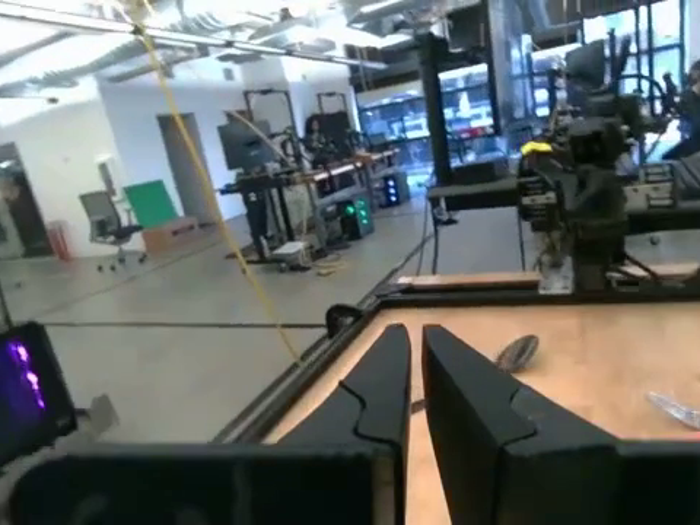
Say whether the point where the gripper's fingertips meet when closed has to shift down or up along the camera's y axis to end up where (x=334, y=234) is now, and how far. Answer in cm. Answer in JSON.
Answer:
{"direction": "up", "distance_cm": 33.3}

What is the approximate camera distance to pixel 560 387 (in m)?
0.536

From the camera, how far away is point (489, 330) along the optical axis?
717 millimetres

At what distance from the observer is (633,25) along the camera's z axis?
4197 millimetres

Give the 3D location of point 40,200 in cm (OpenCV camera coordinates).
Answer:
(-378.4, -75.9, 593.9)

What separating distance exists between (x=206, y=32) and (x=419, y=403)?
19.087ft

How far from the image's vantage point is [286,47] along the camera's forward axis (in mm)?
5526

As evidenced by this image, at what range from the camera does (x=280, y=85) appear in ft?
18.489

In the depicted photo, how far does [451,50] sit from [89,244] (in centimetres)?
595.6

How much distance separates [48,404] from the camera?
2094 millimetres

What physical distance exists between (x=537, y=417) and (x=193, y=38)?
20.390 feet

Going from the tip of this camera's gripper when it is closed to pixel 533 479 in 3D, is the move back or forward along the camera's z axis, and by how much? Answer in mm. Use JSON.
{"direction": "back", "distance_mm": 59}

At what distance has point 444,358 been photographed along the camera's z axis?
3.39 inches

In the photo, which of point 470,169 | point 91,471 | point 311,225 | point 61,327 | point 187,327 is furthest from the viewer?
point 311,225

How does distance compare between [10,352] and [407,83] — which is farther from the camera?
[407,83]

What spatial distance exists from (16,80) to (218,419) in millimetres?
5468

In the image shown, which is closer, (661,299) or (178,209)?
(661,299)

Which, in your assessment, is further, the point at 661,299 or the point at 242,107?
the point at 242,107

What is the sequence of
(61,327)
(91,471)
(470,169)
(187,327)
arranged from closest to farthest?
(91,471) → (470,169) → (187,327) → (61,327)

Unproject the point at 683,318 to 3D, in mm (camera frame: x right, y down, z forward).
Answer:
(467, 78, 630)

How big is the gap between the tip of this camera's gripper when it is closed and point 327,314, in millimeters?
762

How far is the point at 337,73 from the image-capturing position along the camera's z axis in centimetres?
562.2

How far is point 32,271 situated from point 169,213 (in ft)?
5.901

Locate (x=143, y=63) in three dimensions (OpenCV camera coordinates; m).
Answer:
(-2.501, -2.423, 5.862)

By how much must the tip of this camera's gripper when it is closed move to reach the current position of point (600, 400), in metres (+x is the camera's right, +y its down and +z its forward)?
(0.257, 0.130, 0.388)

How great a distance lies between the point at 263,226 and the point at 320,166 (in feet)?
2.988

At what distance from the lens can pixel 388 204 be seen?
19.120ft
